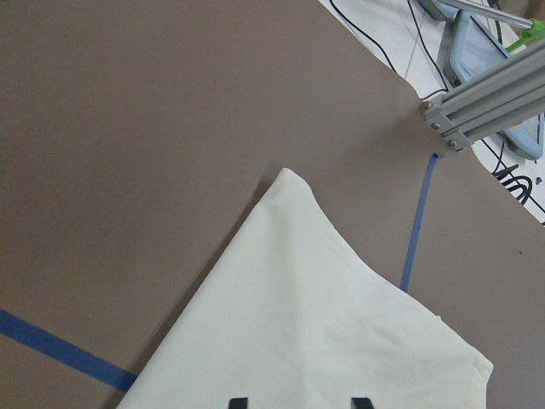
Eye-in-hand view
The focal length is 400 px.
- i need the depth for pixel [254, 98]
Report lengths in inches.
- 13.3 in
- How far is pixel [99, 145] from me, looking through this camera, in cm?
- 25.6 cm
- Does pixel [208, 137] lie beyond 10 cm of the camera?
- yes
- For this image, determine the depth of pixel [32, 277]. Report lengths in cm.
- 21.5 cm
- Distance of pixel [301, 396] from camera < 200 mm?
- no
